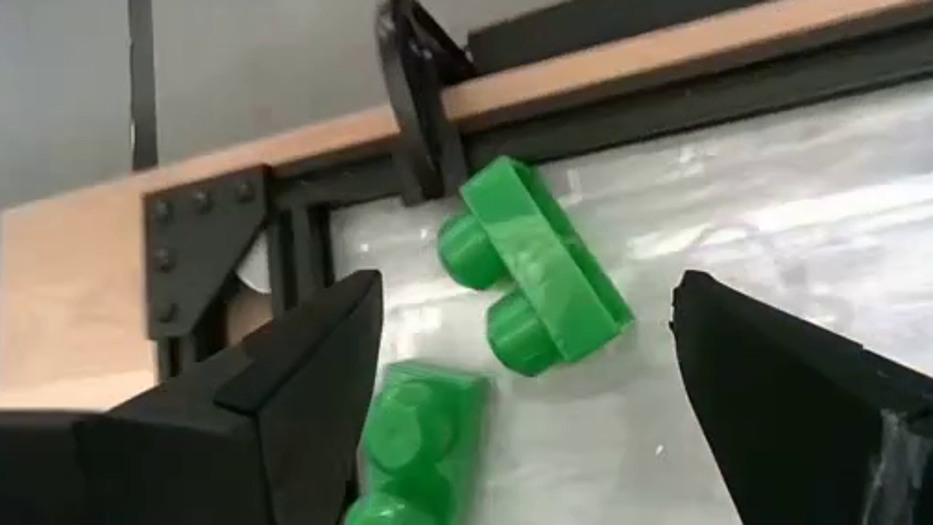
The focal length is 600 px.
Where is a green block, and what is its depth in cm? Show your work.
Position in the image: (512, 239)
Edges: (464, 188), (580, 357)
Size in the image = √((580 - 464)² + (357 - 188)²) = 205 px
True size ≈ 6.5 cm
Distance = focal length · true size / size in the image = 600 · 6.5 / 205 = 19.0 cm
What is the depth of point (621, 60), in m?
0.207
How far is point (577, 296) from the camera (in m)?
0.186
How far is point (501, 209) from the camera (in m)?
0.197
